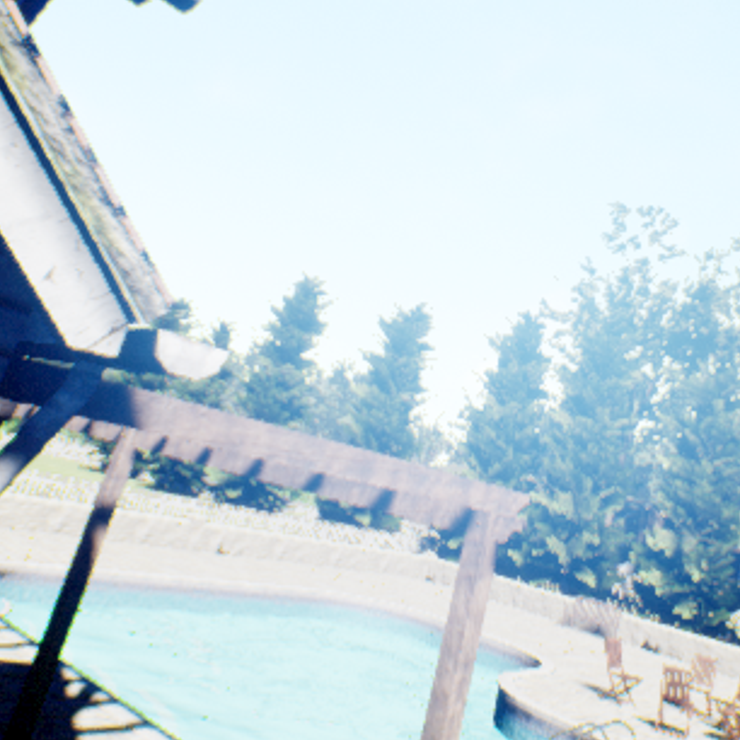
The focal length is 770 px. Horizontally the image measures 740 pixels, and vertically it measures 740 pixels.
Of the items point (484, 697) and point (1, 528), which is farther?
point (1, 528)

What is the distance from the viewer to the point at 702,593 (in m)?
28.2

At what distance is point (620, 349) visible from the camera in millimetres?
31862

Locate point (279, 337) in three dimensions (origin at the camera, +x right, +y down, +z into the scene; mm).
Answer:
(-4780, -2259, 46909)

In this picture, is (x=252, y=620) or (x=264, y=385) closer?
(x=252, y=620)

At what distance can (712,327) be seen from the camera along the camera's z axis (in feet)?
147

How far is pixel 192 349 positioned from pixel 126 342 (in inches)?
10.2

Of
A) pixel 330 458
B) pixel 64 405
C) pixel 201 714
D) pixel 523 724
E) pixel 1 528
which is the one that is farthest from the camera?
pixel 1 528

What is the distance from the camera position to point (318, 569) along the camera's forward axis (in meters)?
28.8

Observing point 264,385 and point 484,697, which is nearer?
point 484,697

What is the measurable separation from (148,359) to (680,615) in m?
28.8

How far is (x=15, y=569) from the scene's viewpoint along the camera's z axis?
60.7 feet

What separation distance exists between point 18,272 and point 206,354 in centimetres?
64

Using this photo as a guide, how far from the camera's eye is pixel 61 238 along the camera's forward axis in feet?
9.04

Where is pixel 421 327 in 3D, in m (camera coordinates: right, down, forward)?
(2.93, -2.37, 40.51)

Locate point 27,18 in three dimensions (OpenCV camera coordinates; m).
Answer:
(-2.63, -2.79, 6.26)

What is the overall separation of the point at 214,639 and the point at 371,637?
4.60 metres

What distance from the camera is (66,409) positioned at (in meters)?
3.31

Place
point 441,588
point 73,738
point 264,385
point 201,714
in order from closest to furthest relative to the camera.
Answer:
point 73,738 → point 201,714 → point 441,588 → point 264,385

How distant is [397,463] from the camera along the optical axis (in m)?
4.66

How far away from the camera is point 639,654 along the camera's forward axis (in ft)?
80.9

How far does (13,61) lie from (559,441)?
31.7m

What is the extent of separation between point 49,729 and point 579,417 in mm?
24411
